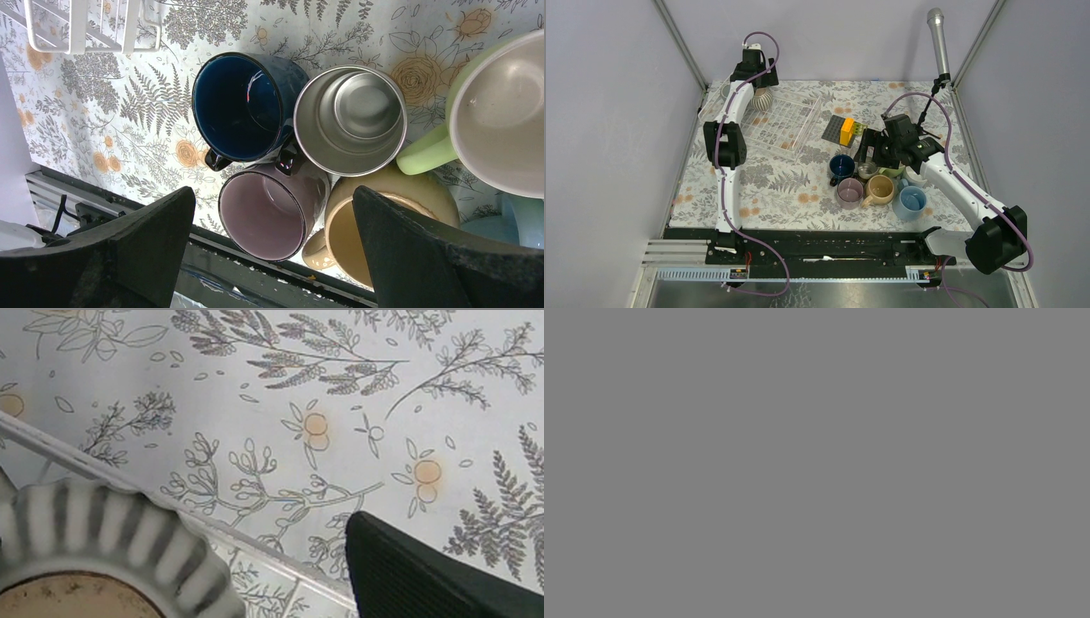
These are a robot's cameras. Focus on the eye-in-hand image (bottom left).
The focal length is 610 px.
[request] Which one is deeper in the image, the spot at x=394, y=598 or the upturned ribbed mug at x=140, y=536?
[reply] The upturned ribbed mug at x=140, y=536
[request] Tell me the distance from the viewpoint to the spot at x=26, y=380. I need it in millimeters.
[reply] About 254 mm
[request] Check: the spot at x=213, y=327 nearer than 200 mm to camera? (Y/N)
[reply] N
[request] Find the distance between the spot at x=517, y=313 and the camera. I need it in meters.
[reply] About 0.312 m
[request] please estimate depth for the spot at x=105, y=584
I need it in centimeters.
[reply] About 14.1 cm
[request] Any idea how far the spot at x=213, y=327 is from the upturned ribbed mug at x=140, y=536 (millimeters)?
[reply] About 153 mm
